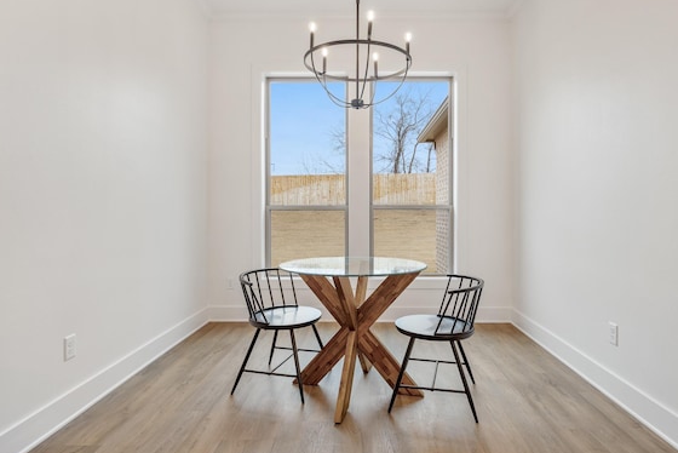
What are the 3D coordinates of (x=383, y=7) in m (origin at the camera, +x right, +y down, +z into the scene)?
(0.43, -2.12, 4.04)

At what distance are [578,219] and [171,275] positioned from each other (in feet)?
10.3

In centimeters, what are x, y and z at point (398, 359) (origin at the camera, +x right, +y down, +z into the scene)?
(44, 97, 311)

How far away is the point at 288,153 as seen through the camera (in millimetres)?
4535

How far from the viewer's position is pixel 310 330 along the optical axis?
396 centimetres

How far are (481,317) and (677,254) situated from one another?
237 cm

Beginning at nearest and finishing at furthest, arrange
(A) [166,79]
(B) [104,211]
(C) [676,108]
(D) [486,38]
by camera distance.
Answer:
(C) [676,108]
(B) [104,211]
(A) [166,79]
(D) [486,38]

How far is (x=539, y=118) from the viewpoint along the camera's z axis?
3.51 meters

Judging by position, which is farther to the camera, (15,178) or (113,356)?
(113,356)

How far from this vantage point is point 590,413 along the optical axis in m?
2.27

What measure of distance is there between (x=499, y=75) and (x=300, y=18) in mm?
2072

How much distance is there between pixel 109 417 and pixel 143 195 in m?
1.44

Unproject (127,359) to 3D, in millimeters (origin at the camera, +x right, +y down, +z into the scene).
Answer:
(-1379, 866, 2863)

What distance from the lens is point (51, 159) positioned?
218 cm

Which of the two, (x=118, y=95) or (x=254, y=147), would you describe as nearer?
(x=118, y=95)

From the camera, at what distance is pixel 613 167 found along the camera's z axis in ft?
8.03

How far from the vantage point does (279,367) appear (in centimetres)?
301

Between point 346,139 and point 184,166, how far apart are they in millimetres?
1615

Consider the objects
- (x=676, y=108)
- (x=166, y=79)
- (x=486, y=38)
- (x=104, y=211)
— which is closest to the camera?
(x=676, y=108)

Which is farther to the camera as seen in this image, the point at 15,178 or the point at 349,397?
the point at 349,397

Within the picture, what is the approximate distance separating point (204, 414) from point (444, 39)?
388 cm

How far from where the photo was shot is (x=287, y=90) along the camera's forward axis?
14.7 ft

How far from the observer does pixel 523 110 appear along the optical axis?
3.84 m
